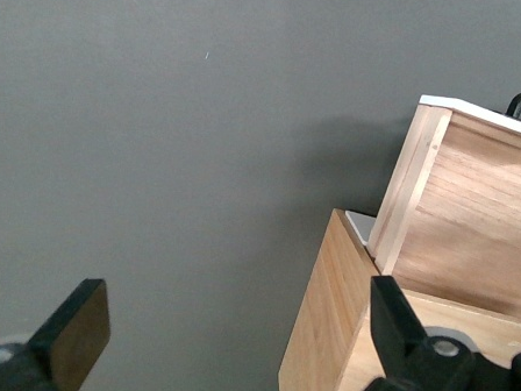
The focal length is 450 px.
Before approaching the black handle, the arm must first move 252 mm right and 71 mm up.
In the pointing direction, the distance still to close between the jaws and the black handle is 280 mm.
